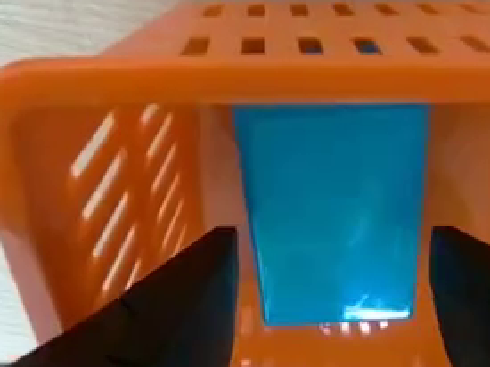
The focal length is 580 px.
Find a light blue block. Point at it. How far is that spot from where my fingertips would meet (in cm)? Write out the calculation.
Where the fingertips would meet: at (333, 250), depth ≈ 10.9 cm
Light blue block: at (328, 209), depth ≈ 9.5 cm
Forward = object depth - fingertip depth = 9.5 - 10.9 = -1.4 cm
Right of the fingertips ≈ -0.2 cm
Down from the fingertips ≈ -0.9 cm
Straight-line distance = √(forward² + right² + down²) = √((-1.4)² + (-0.2)² + (-0.9)²) = 1.7 cm
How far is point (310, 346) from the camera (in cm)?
15.5
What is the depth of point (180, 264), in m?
0.09
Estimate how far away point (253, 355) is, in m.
0.15
